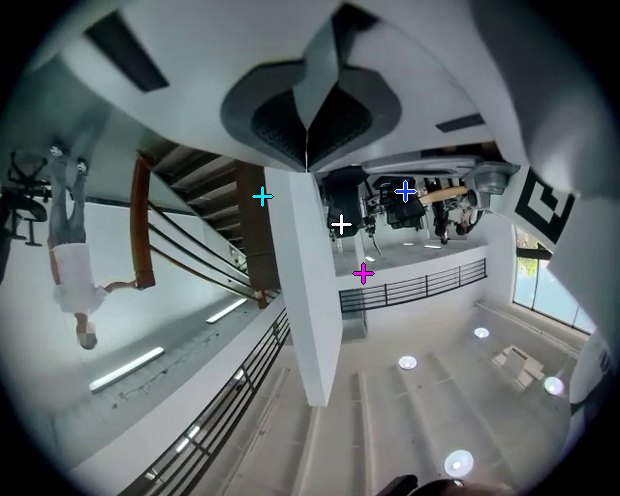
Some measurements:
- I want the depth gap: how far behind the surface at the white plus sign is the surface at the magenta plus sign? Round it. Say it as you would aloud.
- two hundred thirty-eight centimetres
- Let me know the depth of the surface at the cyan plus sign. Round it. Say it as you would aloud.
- fifty-five centimetres
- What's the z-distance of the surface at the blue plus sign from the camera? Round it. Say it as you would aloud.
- one hundred eighty-seven centimetres
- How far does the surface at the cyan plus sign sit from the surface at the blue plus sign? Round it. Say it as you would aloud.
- two hundred twenty-one centimetres
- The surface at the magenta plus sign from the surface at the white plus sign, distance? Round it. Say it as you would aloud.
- two hundred ninety-seven centimetres
